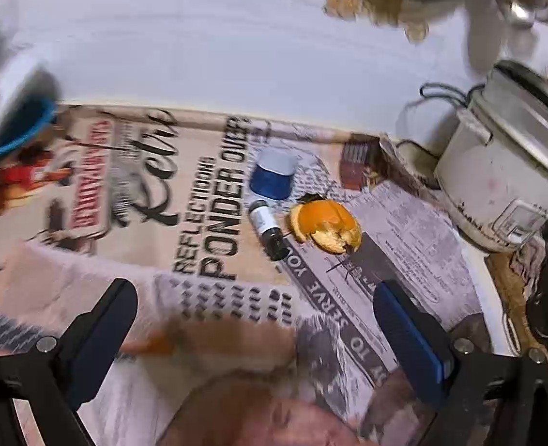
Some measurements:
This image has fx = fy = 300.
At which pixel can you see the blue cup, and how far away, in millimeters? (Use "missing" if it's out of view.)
(274, 173), 386 mm
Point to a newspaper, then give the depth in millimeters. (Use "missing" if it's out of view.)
(205, 202), 383 mm
